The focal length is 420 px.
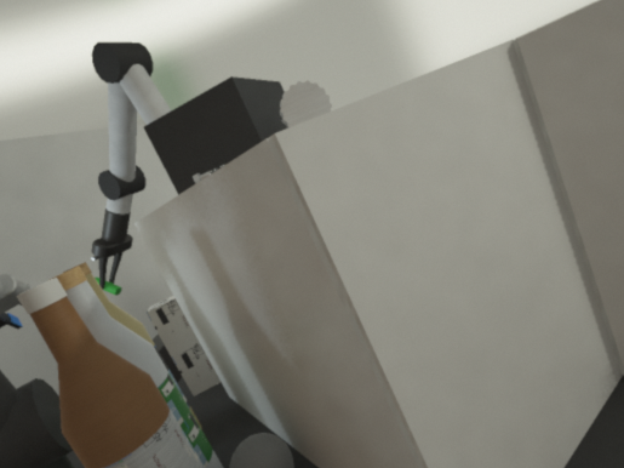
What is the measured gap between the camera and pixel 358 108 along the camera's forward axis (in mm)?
244

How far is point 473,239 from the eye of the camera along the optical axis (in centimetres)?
28.8

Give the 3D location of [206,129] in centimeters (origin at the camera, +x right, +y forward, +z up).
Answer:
(-11.3, 45.4, 11.3)

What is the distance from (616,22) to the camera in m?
0.310

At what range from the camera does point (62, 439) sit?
46.3 centimetres

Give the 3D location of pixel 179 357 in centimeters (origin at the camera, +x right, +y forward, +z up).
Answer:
(-23.6, 75.5, -22.0)

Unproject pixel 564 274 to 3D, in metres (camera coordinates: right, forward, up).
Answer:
(0.213, 0.342, -0.034)

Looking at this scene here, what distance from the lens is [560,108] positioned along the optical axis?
0.327 metres

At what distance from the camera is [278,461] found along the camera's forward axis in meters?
0.418

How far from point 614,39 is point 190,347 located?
0.724 m

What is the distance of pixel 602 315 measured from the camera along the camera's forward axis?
369 mm

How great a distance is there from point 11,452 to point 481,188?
1.672 feet

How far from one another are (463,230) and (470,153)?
5.7cm

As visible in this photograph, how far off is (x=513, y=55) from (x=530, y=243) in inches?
5.91

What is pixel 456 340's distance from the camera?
0.894 feet

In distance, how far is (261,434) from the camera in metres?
0.443
